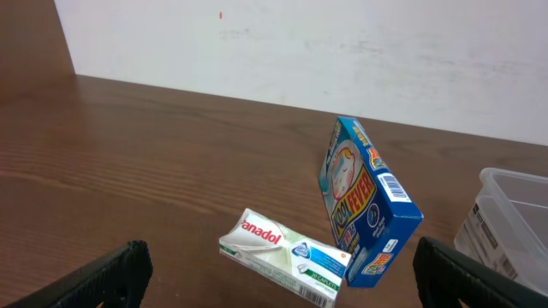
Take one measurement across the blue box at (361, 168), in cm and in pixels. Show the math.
Actual size ≈ 16.5 cm
Edges: (347, 117), (389, 264)
Apparent size = √((389 - 347)² + (264 - 117)²) = 153 px
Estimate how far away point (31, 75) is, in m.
0.56
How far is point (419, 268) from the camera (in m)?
0.08
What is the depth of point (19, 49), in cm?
52.9
